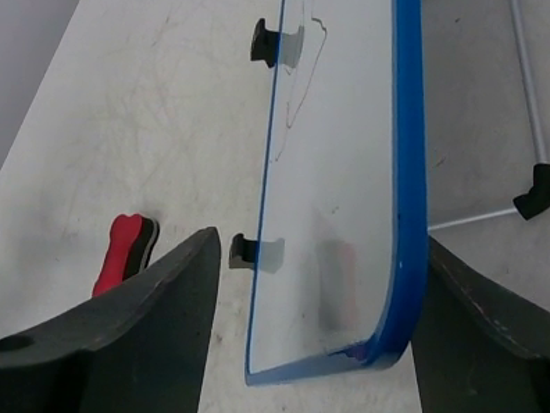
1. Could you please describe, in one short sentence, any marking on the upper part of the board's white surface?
There is a thin, dark, wavy line on it.
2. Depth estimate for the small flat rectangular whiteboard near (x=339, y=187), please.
14.5 cm, roughly.
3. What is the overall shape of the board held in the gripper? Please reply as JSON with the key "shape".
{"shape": "rectangular with rounded corners"}
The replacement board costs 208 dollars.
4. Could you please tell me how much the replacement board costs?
208 dollars
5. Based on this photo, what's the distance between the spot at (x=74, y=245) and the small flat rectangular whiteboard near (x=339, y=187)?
Best guess: 41.7 cm.
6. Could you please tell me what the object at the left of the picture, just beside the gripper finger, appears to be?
A whiteboard eraser
